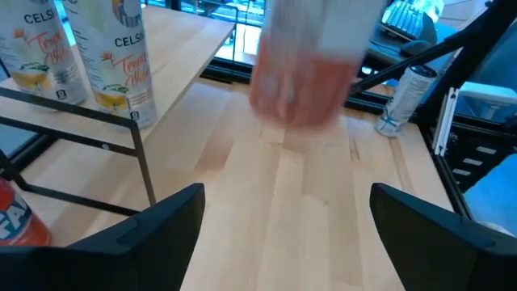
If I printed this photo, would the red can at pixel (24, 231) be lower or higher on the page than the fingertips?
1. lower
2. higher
1
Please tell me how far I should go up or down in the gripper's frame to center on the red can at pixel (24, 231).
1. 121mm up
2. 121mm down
2
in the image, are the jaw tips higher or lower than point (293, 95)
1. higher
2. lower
2
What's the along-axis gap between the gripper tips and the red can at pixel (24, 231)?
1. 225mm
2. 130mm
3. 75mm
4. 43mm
2
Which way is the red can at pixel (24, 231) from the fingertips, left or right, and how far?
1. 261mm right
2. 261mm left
2
